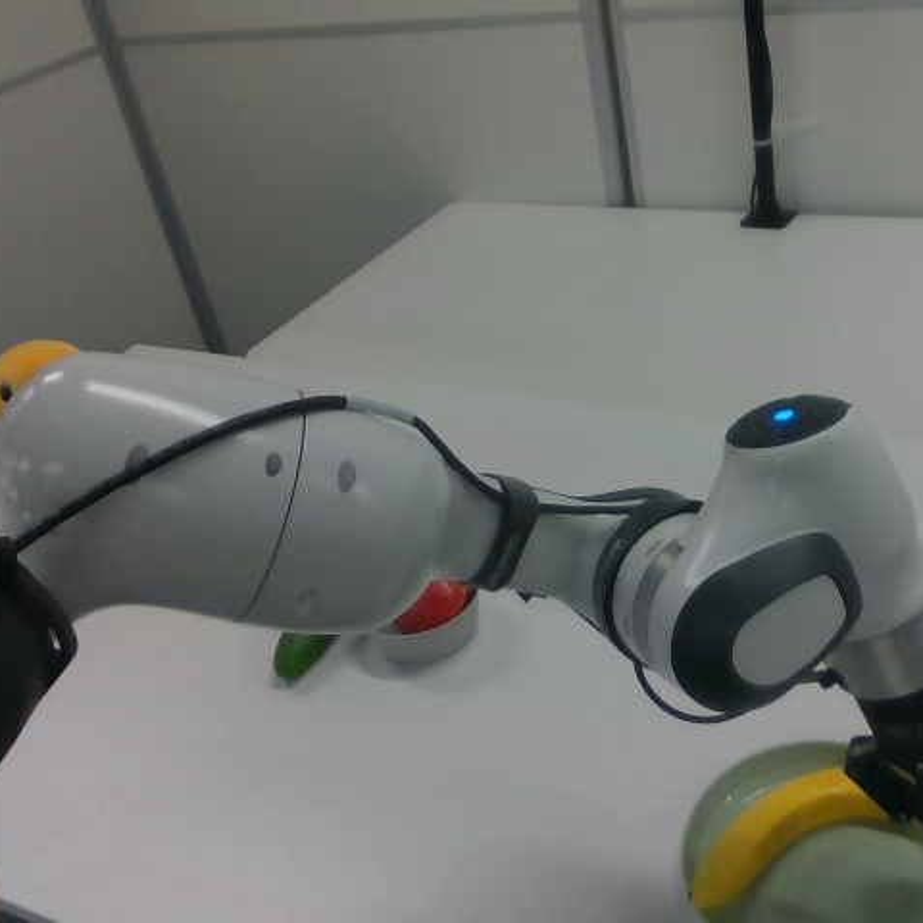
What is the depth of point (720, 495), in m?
0.63
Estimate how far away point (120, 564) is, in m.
0.47
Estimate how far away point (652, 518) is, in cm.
67.9
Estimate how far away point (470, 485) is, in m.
0.63
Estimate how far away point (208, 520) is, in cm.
47.5
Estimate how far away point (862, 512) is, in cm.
62.4
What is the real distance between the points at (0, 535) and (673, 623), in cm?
31.5
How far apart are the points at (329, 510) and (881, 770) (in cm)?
45.1
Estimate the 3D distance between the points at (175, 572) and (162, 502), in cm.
3.2
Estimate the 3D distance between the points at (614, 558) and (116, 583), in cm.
28.2
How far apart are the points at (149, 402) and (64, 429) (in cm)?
3.3
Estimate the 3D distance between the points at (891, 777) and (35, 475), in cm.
56.5
